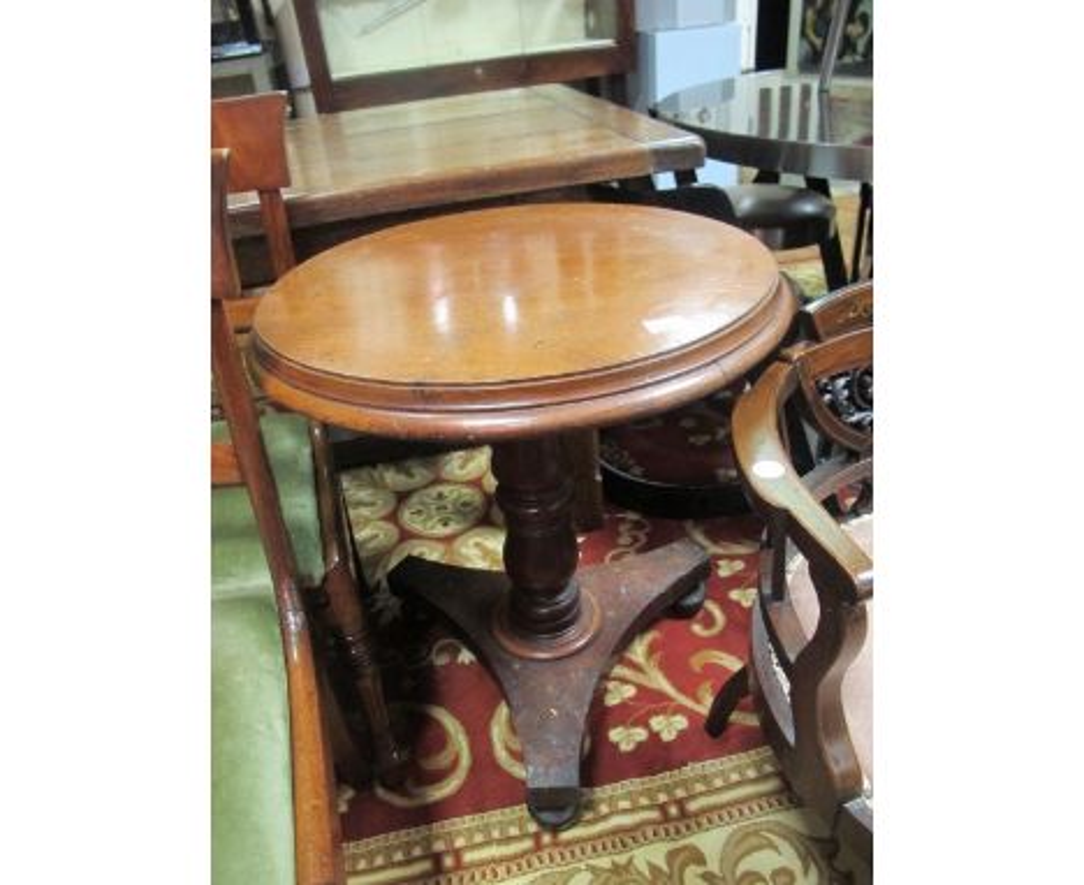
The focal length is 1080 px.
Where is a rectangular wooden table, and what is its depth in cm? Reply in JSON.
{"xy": [462, 156], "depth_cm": 162.4}
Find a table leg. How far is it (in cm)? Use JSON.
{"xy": [552, 615], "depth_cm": 143.7}
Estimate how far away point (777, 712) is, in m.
1.053
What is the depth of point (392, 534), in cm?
187.7
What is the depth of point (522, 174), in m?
1.556
